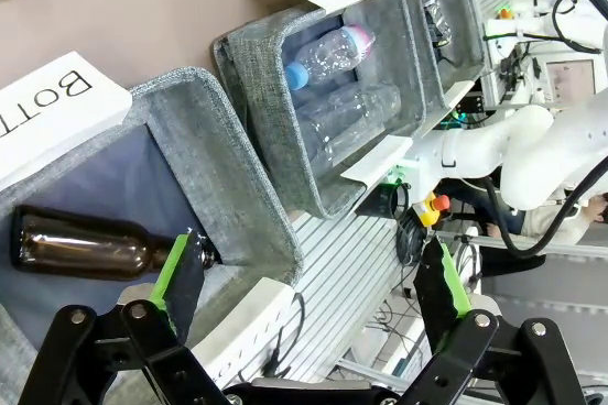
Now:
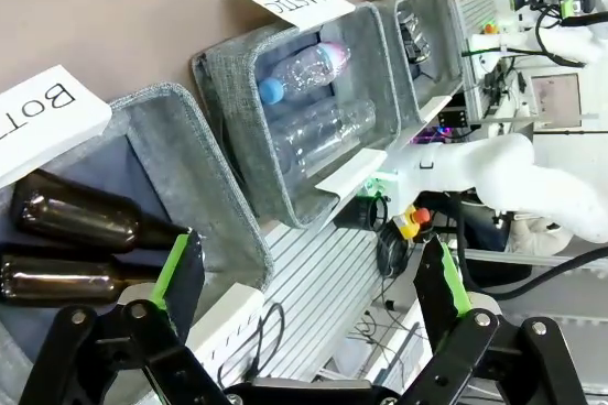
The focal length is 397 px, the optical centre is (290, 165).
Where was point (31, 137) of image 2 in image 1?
[44, 128]
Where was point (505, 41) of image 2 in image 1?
[521, 26]
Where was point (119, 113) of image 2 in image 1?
[139, 101]
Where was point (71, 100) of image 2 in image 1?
[87, 88]
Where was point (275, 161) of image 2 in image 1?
[303, 149]
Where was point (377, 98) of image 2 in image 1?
[401, 83]
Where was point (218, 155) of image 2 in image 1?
[246, 144]
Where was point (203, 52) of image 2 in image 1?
[224, 36]
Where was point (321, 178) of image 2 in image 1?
[346, 167]
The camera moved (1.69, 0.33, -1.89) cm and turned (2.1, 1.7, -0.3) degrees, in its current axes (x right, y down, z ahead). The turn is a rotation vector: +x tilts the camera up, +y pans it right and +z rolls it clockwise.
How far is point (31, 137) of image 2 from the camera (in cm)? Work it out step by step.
Same point in image 1: (44, 128)
Lens distortion: too large to triangulate
Estimated depth ≈ 24.6 cm
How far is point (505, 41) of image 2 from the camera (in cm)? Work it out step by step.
Same point in image 1: (521, 26)
Lens distortion: too large to triangulate
Estimated depth ≈ 195.7 cm
